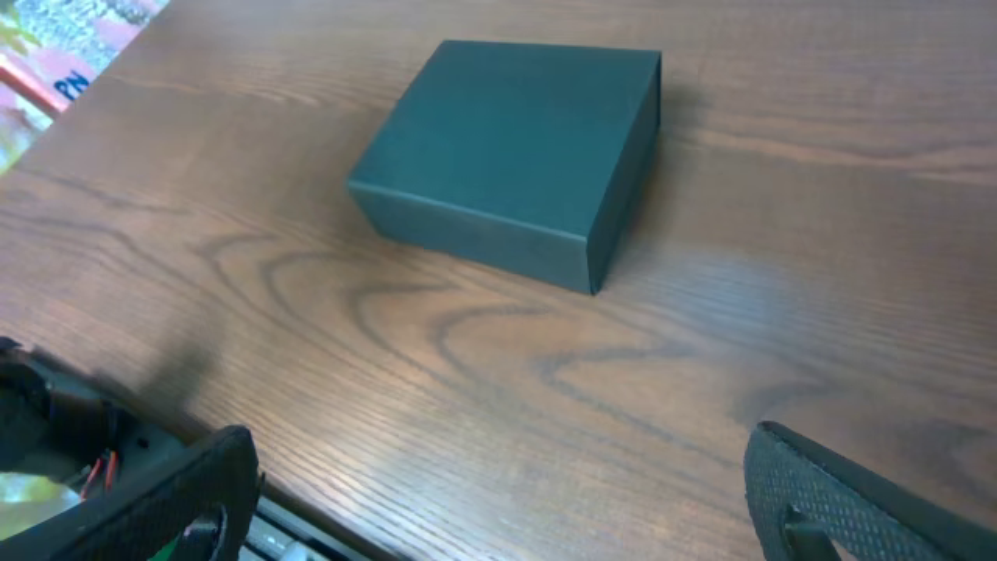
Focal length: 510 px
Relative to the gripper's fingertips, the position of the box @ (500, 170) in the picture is higher.
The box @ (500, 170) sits 29 cm from the gripper's fingertips.
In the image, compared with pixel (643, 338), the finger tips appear lower.
